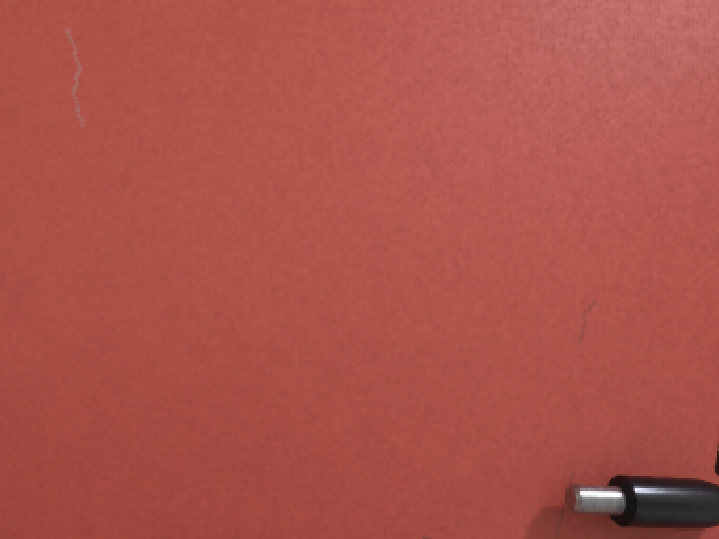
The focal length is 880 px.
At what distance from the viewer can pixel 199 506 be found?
0.528 ft

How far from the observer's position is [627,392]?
0.638 ft

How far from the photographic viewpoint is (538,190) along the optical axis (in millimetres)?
197

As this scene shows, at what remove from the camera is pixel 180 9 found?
179mm

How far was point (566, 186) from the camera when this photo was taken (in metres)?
0.20

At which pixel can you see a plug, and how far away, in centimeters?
(656, 502), 18.0 centimeters

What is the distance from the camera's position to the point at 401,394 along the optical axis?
0.18 meters

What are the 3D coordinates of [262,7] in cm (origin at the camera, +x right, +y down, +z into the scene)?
(-2.1, -5.5, 18.5)

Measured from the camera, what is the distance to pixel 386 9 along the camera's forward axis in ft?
0.64

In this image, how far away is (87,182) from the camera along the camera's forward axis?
16.5 cm

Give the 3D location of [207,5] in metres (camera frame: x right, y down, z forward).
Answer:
(-0.032, -0.055, 0.181)
